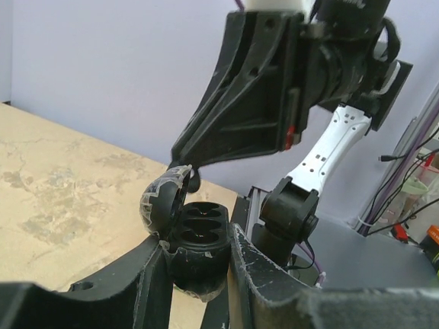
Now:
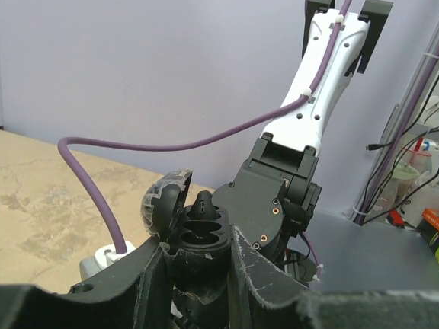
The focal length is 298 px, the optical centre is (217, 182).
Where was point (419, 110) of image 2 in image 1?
[437, 125]
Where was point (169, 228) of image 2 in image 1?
moved
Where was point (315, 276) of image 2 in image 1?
[318, 284]
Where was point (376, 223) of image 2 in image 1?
[380, 235]
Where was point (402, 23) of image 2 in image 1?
[429, 35]
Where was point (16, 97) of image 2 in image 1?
[26, 72]
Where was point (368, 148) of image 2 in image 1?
[380, 158]
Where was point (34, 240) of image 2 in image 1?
[35, 221]
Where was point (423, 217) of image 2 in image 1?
[428, 234]
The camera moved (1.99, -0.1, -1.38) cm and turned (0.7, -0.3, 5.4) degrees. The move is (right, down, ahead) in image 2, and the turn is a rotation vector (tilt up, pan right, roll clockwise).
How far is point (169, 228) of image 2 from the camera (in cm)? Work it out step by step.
Same point in image 1: it moved, so can't triangulate
Depth by eye ≈ 11.3 cm
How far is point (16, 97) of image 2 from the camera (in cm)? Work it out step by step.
Same point in image 1: (26, 72)
Lens distortion: small
Corrected for the turn = (26, 72) rotated by (-0.7, 0.3, -5.4) degrees = (20, 95)
Disparity in x = 20 − 16 = 4 px, too small to triangulate
Depth by eye ≈ 82.6 cm
